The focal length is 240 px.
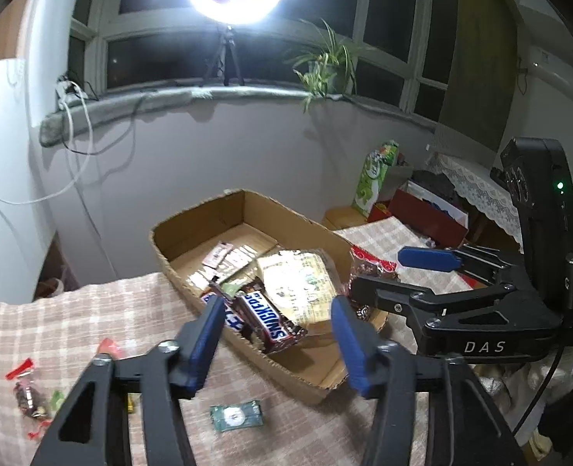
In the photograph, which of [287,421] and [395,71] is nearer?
[287,421]

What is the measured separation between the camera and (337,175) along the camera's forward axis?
0.86m

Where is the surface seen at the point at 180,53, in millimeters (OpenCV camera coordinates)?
(-552, -962, 904)

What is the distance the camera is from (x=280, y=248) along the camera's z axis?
1.123 feet

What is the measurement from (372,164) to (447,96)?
0.56 meters

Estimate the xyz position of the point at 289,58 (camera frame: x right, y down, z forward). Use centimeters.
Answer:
(2.9, -105.3, 115.9)

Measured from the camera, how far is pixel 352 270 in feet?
0.84

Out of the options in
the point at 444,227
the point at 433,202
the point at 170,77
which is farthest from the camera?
the point at 170,77

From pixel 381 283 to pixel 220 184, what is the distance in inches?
24.05

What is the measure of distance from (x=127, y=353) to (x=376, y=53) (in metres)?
2.03

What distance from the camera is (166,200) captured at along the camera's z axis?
60.6 cm

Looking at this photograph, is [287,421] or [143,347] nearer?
[287,421]

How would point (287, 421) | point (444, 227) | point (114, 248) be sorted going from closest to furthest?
point (287, 421) < point (114, 248) < point (444, 227)

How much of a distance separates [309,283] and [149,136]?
1.719ft

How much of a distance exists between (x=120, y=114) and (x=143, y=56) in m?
0.83

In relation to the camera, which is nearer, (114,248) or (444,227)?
(114,248)

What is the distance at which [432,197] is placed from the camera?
2.685 ft

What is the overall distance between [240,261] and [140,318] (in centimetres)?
14.8

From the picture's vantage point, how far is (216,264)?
29.3 centimetres

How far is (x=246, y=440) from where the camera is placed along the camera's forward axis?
0.470 ft

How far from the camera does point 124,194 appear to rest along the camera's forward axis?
0.53 m

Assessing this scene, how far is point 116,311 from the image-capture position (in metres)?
0.21

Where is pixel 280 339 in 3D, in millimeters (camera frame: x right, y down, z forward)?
(-4, 85, 177)
